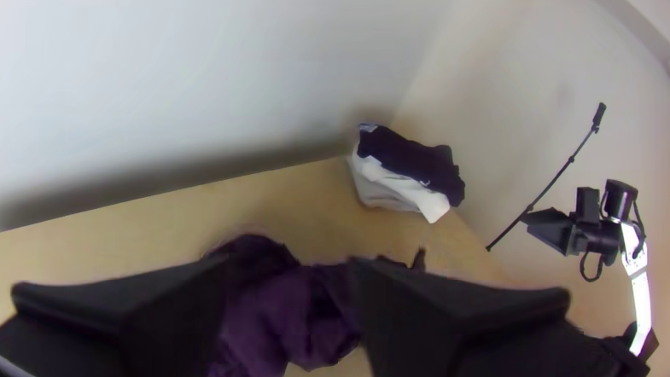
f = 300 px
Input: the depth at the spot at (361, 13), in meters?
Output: roughly 0.711 meters
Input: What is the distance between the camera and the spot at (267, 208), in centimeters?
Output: roughly 57.8 centimeters
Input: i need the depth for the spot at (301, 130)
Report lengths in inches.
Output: roughly 36.4 inches
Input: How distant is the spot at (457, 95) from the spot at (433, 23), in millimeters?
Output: roughly 633 millimeters
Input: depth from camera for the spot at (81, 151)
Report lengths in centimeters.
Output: roughly 47.9 centimeters
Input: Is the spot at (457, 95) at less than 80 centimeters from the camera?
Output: no
